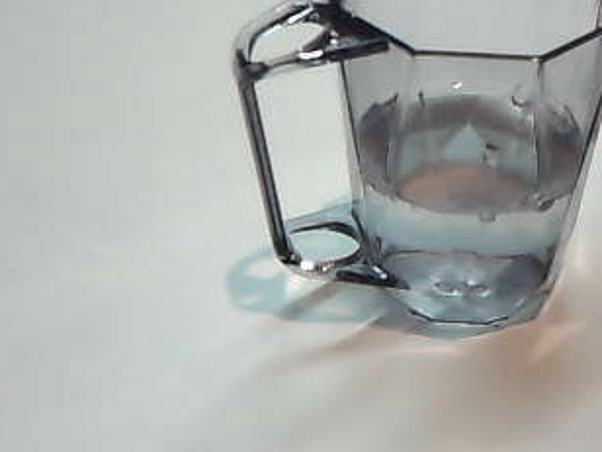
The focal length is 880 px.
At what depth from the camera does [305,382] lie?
0.27 metres

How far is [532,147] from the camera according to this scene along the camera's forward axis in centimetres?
23.8

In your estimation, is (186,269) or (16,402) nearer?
(16,402)

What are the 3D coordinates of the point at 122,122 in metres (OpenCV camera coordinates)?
(-0.073, -0.043, 0.380)

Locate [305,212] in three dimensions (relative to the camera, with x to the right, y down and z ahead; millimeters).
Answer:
(2, -5, 330)

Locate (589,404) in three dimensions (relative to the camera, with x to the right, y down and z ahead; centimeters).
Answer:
(8.4, 5.2, 25.6)

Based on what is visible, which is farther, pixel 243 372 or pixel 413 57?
pixel 243 372

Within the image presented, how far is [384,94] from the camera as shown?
0.762 feet

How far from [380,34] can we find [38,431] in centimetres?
14.7

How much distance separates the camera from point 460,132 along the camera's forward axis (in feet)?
0.77

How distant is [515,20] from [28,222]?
186mm

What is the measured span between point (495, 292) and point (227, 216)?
0.11 m

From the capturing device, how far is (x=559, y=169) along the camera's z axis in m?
0.25

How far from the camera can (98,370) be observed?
0.28 m

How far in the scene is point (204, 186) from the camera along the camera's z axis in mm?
345

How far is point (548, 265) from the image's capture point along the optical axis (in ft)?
0.91

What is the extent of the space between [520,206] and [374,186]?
43 mm

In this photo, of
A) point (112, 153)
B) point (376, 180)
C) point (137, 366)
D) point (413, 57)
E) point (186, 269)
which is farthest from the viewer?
point (112, 153)

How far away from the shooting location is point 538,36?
0.27 metres

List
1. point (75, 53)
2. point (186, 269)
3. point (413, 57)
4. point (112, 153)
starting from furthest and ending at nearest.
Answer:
point (75, 53), point (112, 153), point (186, 269), point (413, 57)

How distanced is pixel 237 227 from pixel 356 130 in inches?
3.52

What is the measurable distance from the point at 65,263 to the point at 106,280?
0.71 inches
